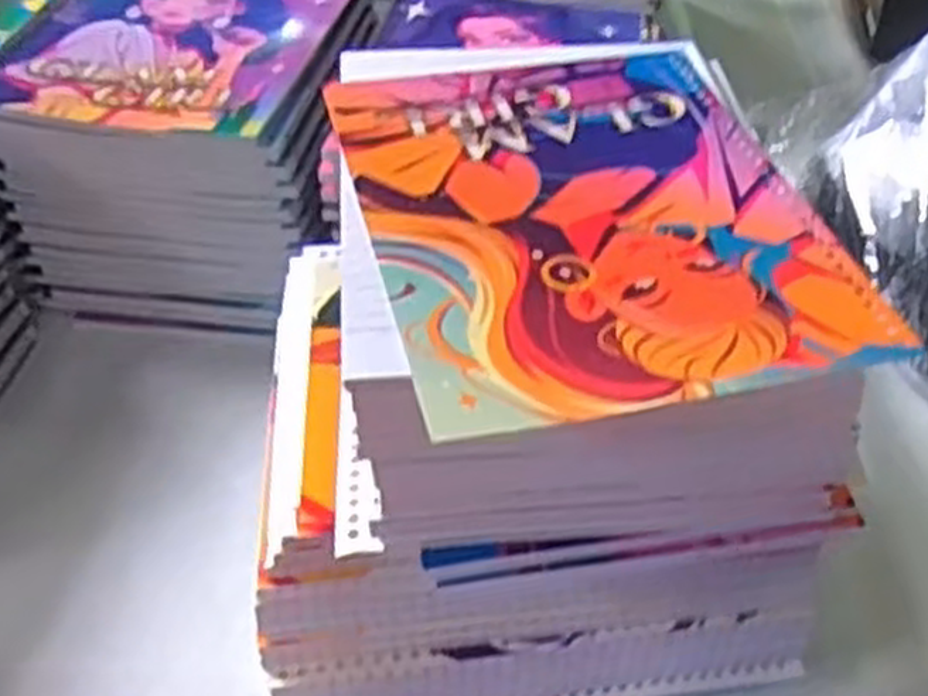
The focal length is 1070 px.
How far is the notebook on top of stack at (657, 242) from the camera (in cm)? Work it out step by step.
Endpoints: (396, 328), (911, 328)
True size ~ 17.4 cm
Size in pixels = 911 - 396 = 515 px
Distance from the camera = focal length * true size / size in pixels = 1070 * 17.4 / 515 = 36.2 cm
